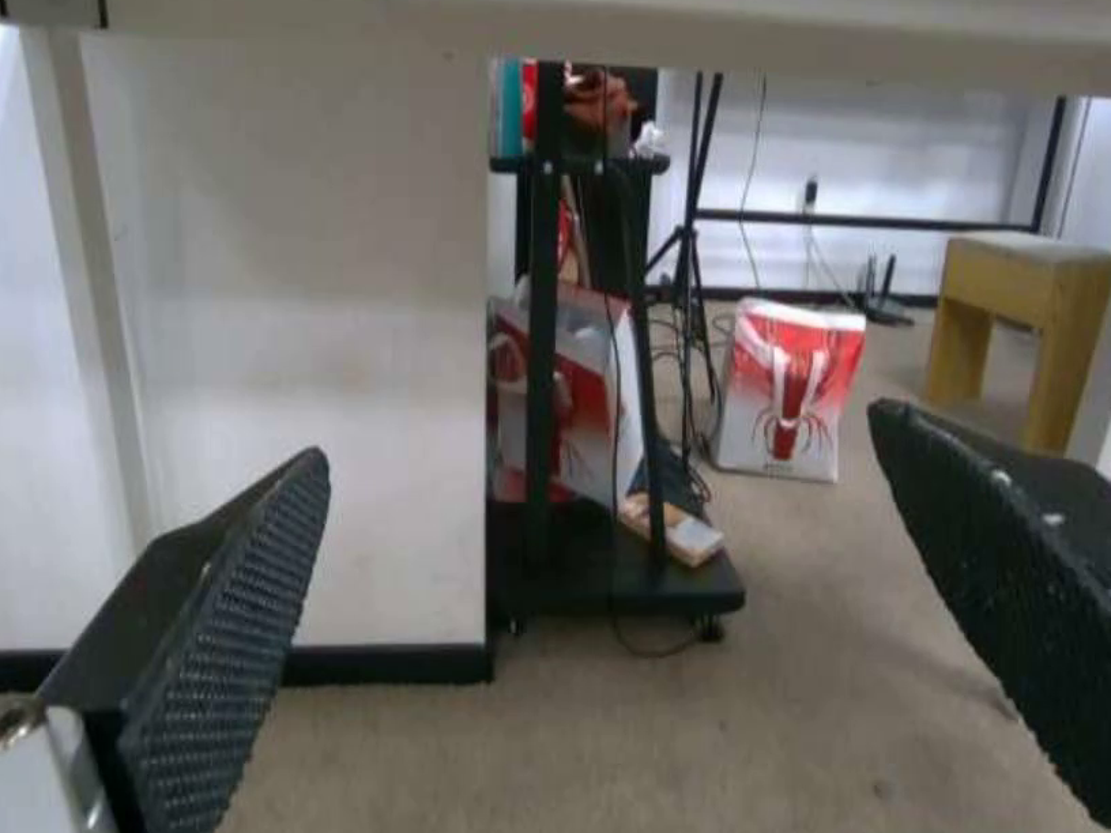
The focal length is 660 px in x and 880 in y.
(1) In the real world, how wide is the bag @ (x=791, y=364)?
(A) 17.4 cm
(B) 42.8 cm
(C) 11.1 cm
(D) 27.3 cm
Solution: (D)
